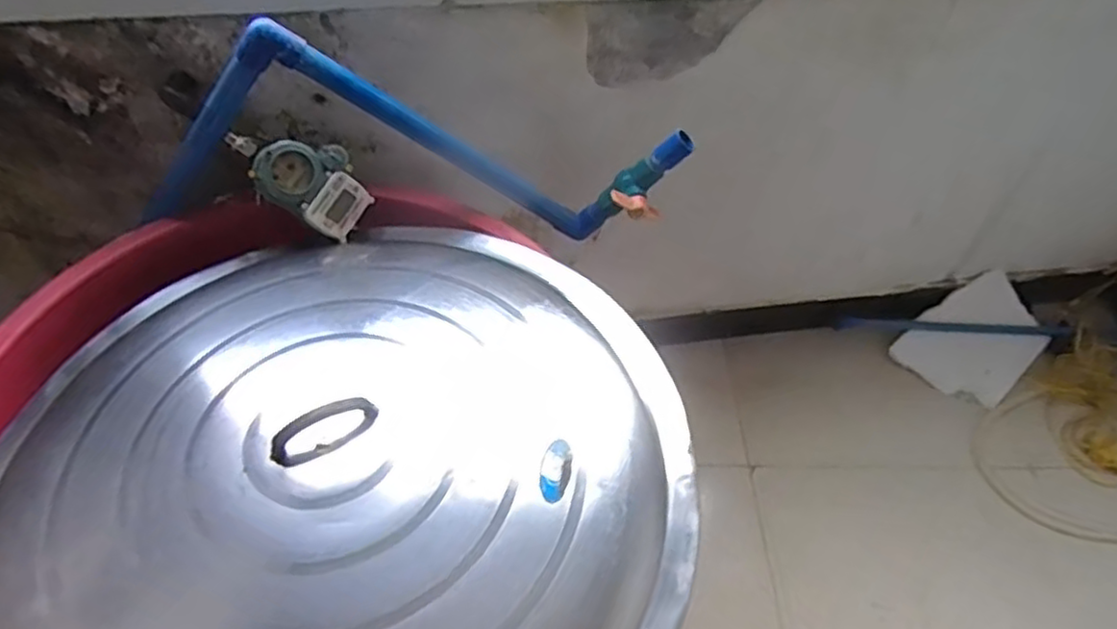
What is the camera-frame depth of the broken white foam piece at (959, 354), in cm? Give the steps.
Edges: (1003, 271), (908, 370)
Actual span across the view ≈ 31.2 cm
Span in the image = √((1003 − 908)² + (370 − 271)²) = 137 px
Focal length ≈ 690 px
Depth = focal length × actual span / span in the image = 690 × 31.2 / 137 = 157.1 cm
